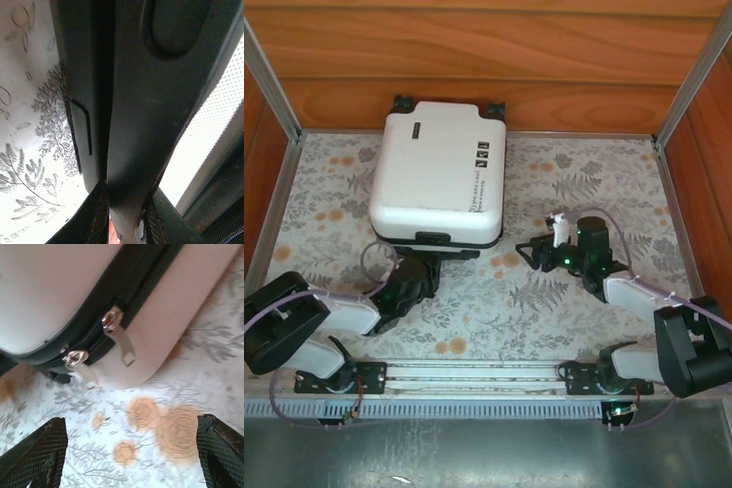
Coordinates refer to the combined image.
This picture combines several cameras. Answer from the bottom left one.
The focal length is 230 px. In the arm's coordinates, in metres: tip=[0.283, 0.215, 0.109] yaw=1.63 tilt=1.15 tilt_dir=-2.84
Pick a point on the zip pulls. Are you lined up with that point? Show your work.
Zip pulls: pixel (117, 334)
Spot straight below the gripper: (195, 462)
Gap right in the image ~ -0.009 m
Gap up in the image ~ 0.056 m
Image right, in the arm's axes = (cos(yaw), sin(yaw)) = (cos(1.63), sin(1.63)) = (-0.059, 0.998)
Image up, in the arm's axes = (-sin(yaw), cos(yaw)) = (-0.998, -0.059)
Move = gap right * image right + gap up * image up = -0.009 * (-0.059, 0.998) + 0.056 * (-0.998, -0.059) = (-0.055, -0.012) m
Goal = tip + move = (0.283, 0.215) + (-0.055, -0.012) = (0.228, 0.203) m
Distance to move = sqrt((-0.055)**2 + (-0.012)**2) = 0.056 m
Lined up (within 0.02 m)? 0.056 >= 0.02, so no
